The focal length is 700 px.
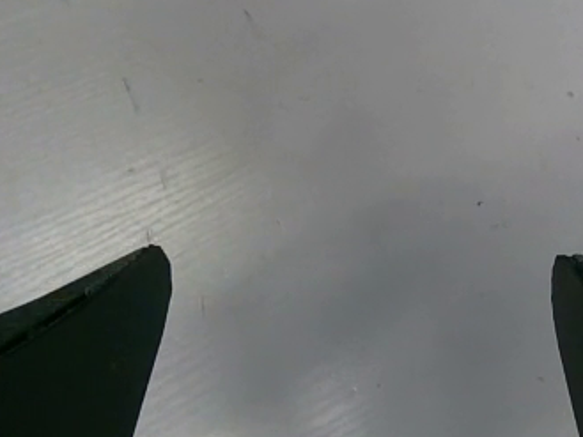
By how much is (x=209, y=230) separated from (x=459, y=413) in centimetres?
14.5

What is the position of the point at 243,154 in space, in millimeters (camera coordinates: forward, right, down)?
(325, -21, -30)

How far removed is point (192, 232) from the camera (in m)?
0.322

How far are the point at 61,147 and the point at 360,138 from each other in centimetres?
13.4

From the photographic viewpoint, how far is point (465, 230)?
32.9 cm

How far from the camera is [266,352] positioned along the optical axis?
323mm

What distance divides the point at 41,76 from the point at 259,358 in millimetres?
159

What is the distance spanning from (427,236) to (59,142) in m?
0.172

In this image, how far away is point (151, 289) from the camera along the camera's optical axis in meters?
0.147

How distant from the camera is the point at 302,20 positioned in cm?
32.8

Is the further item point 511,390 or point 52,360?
point 511,390

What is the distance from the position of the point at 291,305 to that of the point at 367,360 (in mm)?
44

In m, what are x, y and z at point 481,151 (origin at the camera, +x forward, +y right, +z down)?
(0.330, 0.093, -0.033)

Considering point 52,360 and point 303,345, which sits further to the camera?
point 303,345

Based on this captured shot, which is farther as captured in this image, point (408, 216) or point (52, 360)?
point (408, 216)

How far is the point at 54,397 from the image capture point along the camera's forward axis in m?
0.108

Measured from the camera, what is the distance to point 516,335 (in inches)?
12.93

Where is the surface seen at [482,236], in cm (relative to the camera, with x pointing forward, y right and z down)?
(32.9, 9.3, 0.9)

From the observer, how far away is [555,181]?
331 millimetres

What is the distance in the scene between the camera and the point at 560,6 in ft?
1.097

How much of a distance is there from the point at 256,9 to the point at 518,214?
160mm
